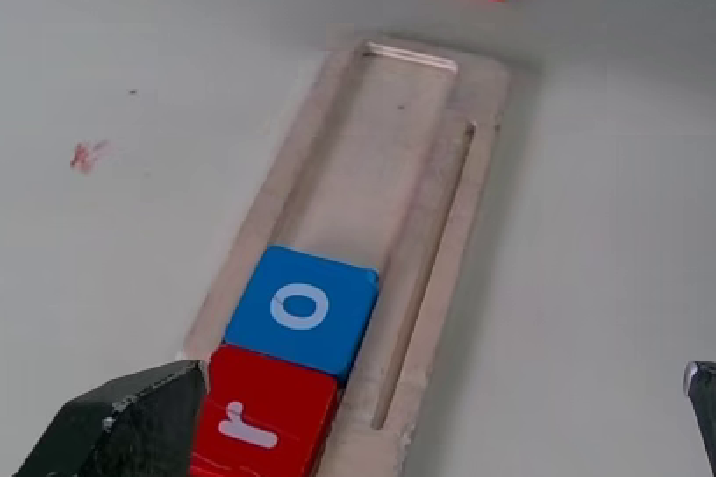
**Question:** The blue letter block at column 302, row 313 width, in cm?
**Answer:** It measures about 3.1 cm.

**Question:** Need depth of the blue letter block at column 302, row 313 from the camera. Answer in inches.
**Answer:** The depth is 6.7 in.

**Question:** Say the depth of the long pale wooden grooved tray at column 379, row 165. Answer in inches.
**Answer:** The long pale wooden grooved tray at column 379, row 165 sits about 7.9 in away.

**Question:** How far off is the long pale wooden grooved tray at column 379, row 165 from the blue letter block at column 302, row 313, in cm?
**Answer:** Estimated: 5.6 cm.

